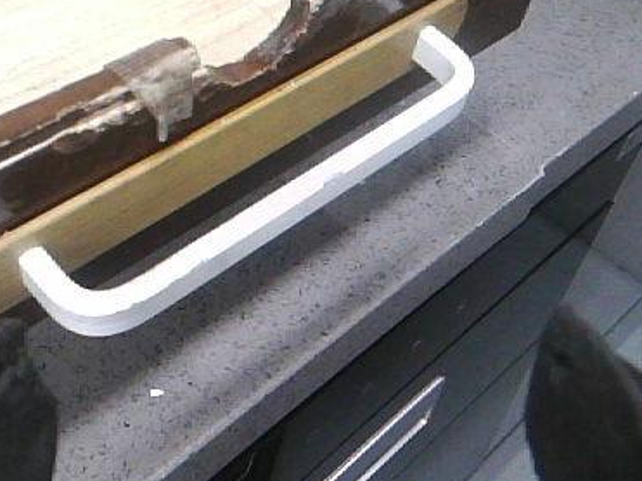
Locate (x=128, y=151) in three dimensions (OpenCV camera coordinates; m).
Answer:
(-0.052, -0.024, 0.226)

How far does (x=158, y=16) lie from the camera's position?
325mm

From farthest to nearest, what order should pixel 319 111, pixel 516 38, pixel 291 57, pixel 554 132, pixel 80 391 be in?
pixel 516 38 → pixel 554 132 → pixel 80 391 → pixel 319 111 → pixel 291 57

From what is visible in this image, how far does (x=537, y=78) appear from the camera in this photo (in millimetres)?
502

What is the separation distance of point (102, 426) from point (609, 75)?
352 mm

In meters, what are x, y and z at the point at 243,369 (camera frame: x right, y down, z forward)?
(-0.034, 0.056, 0.374)

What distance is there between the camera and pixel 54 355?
368 mm

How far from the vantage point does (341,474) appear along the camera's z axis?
600 millimetres

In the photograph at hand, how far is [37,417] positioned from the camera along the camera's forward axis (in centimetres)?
10.4

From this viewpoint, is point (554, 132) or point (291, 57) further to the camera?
point (554, 132)

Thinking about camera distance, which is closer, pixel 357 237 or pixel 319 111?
pixel 319 111

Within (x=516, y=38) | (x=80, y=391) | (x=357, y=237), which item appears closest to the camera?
(x=80, y=391)

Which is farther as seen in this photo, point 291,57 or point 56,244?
point 291,57

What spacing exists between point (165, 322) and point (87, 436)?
0.197 feet

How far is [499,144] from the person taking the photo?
46.8 cm

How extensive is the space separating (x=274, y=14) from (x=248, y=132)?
0.098 meters

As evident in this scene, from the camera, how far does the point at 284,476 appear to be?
1.638ft

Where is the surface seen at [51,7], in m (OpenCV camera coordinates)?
(-0.104, -0.090, 0.321)

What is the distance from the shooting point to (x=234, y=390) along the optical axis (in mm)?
368

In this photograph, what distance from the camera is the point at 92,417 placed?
0.354 meters

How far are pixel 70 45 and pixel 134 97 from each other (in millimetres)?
108

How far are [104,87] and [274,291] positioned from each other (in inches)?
7.86

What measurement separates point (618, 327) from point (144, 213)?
1201 mm
